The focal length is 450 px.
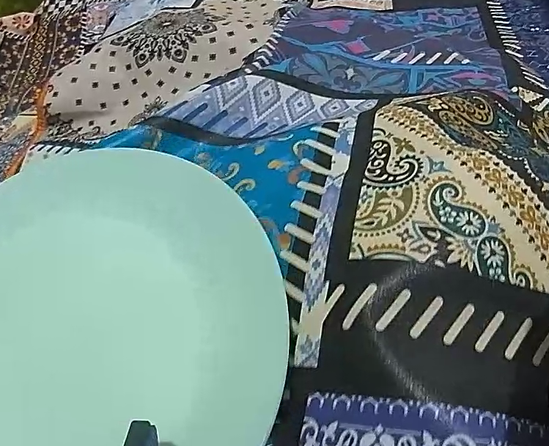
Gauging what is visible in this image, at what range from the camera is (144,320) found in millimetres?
136

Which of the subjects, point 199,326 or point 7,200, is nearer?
point 199,326

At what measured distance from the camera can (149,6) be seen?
1.579ft

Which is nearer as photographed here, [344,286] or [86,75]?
[344,286]

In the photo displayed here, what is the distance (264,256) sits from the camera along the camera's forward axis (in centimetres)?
13.5

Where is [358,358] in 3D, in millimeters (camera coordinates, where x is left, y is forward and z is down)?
(-23, 116, 35)

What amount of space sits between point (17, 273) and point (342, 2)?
1.366ft

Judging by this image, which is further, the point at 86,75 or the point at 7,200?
the point at 86,75

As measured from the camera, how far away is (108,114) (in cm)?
39.4

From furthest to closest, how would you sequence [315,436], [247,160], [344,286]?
[247,160]
[344,286]
[315,436]

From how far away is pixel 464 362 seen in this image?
0.354ft

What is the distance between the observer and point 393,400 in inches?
4.17

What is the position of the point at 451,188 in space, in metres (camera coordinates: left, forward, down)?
(-0.056, 0.136, -0.013)

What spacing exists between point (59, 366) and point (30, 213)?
2.81 inches

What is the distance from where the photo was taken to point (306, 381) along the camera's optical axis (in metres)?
0.118

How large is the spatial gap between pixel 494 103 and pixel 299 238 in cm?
12.1

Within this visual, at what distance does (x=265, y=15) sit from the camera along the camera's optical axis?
399 millimetres

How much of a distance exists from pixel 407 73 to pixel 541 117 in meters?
0.072

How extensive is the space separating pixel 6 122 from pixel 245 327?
62.1 centimetres

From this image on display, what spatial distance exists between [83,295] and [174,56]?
0.294m

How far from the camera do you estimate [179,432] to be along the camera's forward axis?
11.1cm

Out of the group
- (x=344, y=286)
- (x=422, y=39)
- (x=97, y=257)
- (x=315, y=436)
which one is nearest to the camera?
(x=315, y=436)

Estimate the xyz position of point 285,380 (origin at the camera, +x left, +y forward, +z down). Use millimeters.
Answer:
(-3, 114, 41)
